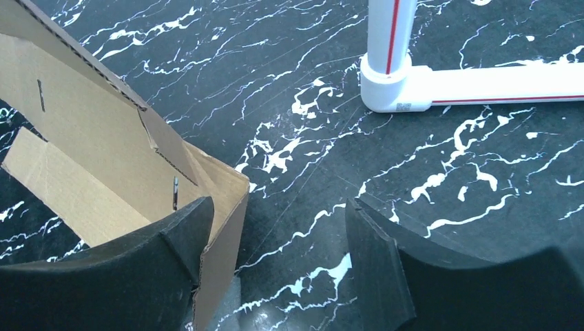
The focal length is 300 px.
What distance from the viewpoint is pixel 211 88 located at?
0.289 metres

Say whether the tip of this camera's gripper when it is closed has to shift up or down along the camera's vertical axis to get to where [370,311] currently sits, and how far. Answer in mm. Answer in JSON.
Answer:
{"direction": "down", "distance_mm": 33}

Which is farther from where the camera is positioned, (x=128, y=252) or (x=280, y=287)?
(x=280, y=287)

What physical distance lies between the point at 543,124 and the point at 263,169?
0.694 ft

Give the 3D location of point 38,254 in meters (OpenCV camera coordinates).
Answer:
(-0.222, 0.075, 0.257)

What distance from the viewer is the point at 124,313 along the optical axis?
7.1 cm

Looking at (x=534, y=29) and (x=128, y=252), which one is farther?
(x=534, y=29)

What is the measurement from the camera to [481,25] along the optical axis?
10.10 inches

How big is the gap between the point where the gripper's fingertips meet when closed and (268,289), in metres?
0.091

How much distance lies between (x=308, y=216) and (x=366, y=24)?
191mm

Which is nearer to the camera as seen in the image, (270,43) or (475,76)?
(475,76)

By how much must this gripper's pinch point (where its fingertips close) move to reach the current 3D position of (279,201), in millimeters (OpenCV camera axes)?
(-2, 8, 83)

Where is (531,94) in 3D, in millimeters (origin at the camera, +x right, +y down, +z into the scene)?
(164, -51, 203)

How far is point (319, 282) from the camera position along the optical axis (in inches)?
8.06

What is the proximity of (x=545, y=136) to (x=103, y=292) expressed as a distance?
27.1 cm

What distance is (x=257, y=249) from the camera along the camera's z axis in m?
0.221

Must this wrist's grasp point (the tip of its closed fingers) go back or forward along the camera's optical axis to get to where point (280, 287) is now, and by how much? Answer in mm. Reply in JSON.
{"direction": "forward", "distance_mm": 59}

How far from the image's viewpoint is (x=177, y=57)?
315mm

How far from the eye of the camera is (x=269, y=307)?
8.06 inches

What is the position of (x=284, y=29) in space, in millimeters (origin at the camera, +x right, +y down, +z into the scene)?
(-9, -139, 300)

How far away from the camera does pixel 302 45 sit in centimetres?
28.7

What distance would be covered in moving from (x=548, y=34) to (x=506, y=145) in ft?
0.358

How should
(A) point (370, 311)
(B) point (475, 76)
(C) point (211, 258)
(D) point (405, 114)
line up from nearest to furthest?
(A) point (370, 311)
(C) point (211, 258)
(B) point (475, 76)
(D) point (405, 114)

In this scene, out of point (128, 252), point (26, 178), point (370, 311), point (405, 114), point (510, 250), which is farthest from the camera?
point (26, 178)

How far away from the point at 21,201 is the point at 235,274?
23.3cm

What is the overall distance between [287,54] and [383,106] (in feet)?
0.376

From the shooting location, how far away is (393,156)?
0.748 feet
